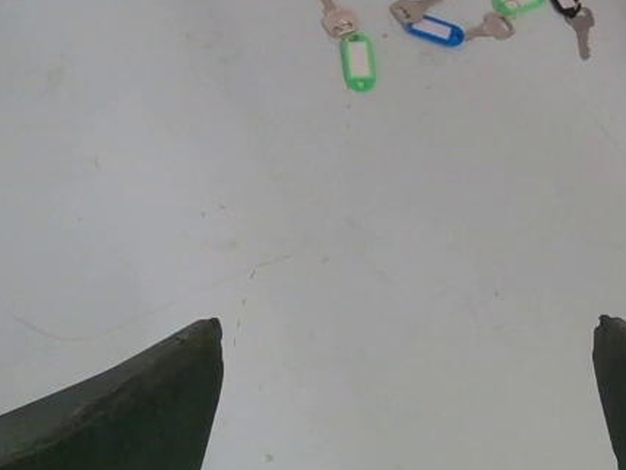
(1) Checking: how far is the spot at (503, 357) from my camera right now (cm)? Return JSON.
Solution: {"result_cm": 40.3}
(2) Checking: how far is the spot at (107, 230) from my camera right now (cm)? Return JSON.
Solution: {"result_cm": 42.6}
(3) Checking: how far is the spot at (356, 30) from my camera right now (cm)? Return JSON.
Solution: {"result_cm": 48.9}
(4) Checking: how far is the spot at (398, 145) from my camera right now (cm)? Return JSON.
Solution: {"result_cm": 45.6}
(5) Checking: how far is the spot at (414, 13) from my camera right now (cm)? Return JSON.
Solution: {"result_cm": 49.4}
